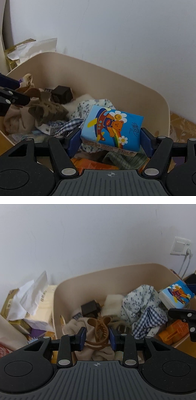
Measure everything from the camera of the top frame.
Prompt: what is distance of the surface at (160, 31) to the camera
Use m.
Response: 0.263 m

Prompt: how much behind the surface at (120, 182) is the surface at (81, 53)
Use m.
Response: 0.350 m

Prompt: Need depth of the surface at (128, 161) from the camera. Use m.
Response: 0.167 m

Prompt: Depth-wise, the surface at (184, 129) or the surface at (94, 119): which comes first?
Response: The surface at (94, 119)

